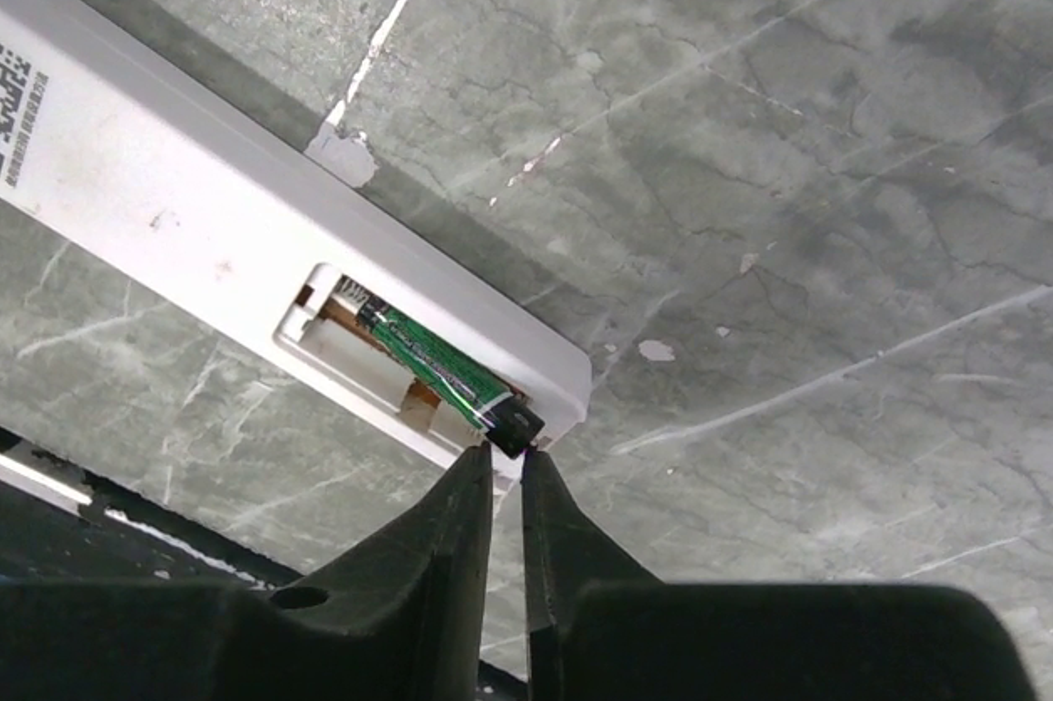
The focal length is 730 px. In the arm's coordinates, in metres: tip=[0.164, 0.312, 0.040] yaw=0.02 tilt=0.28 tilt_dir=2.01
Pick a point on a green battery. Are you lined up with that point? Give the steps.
Green battery: pixel (430, 368)
Going straight down, the gripper lands at: (524, 374)
Offset right in the picture ≈ -0.016 m
Offset up in the picture ≈ 0.018 m
Picture right, in the arm's axes = (cos(yaw), sin(yaw)) = (cos(0.02), sin(0.02)) = (1.000, 0.020)
Picture up, in the arm's axes = (-sin(yaw), cos(yaw)) = (-0.020, 1.000)
Move = offset right × picture right + offset up × picture up = -0.016 × (1.000, 0.020) + 0.018 × (-0.020, 1.000) = (-0.016, 0.018) m
Target = tip + move = (0.164, 0.312) + (-0.016, 0.018) = (0.148, 0.330) m
Distance to move = √((-0.016)² + 0.018²) = 0.024 m
Lined up (within 0.02 m)? 0.024 ≥ 0.02, so no
